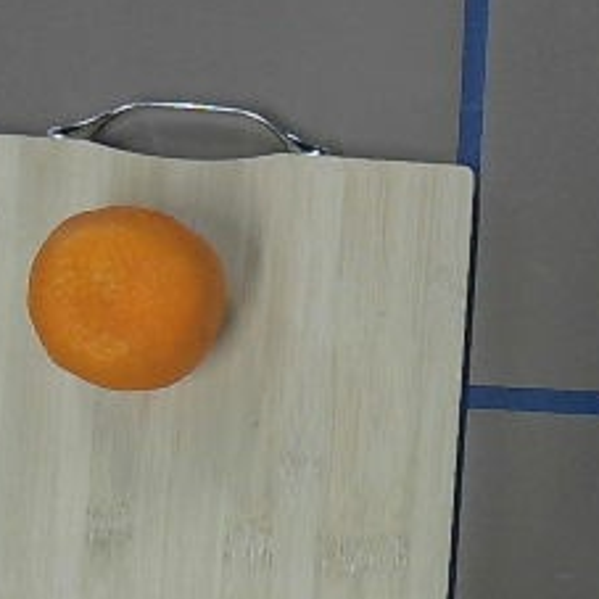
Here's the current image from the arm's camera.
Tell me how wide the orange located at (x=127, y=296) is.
74 millimetres
